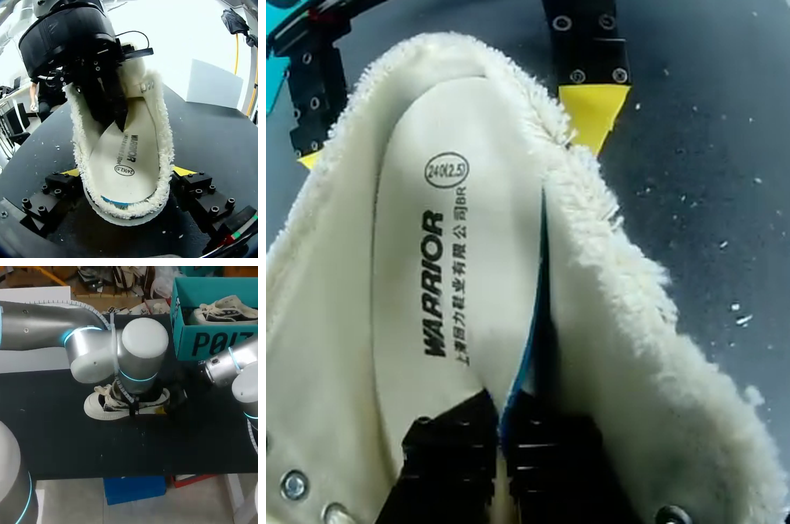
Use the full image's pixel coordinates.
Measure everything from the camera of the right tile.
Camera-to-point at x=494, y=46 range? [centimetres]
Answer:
Depth: 10.7 cm.
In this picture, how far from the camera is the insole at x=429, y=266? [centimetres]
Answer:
I'd say 9.7 cm.
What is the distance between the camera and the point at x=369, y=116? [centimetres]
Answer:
Depth: 8.1 cm.
